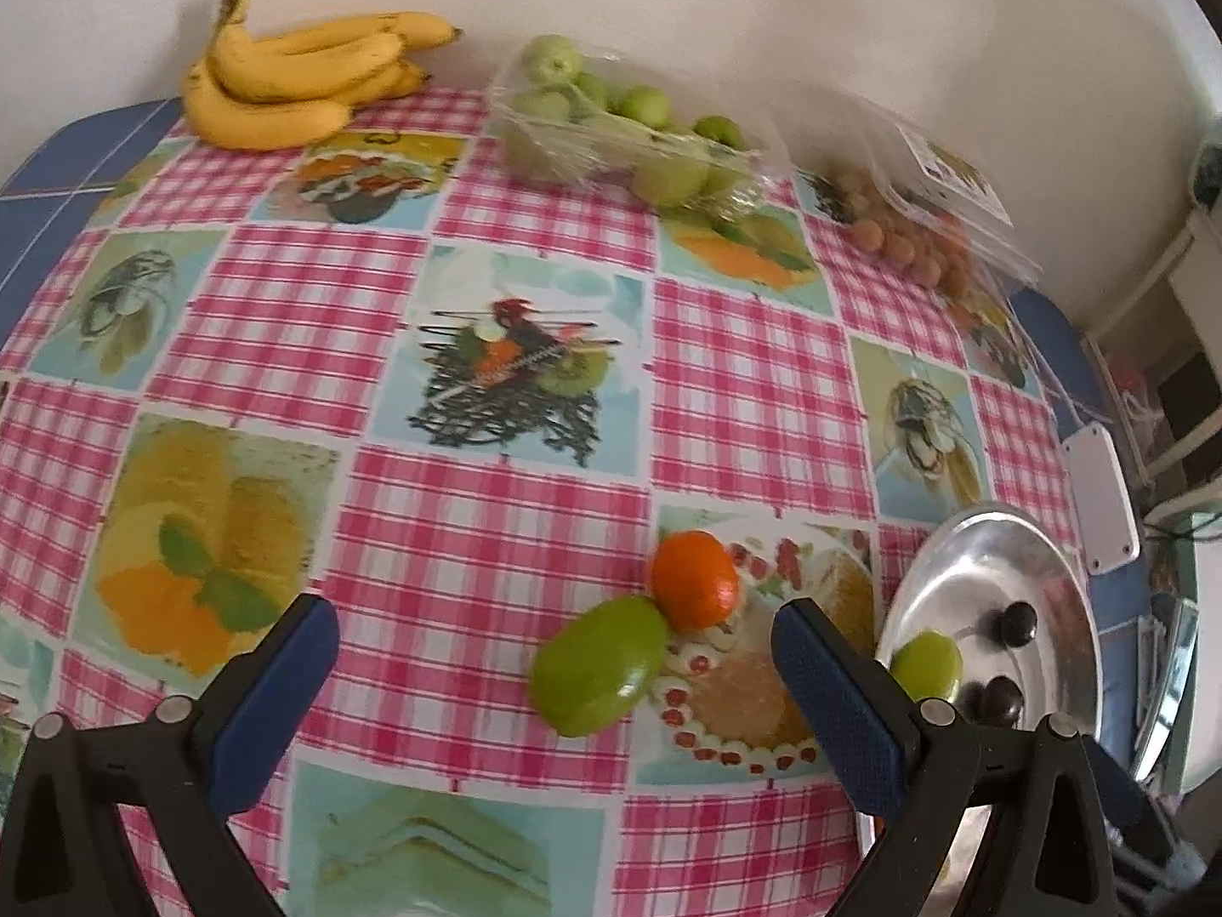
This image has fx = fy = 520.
Out of the bench seen at (457, 544) and the small orange mandarin seen at (696, 580), the one further from the camera is the bench.
The depth of the green oval fruit seen at (599, 665) is 15.1 centimetres.
In reality, the small orange mandarin seen at (696, 580) is 3.1 centimetres wide.
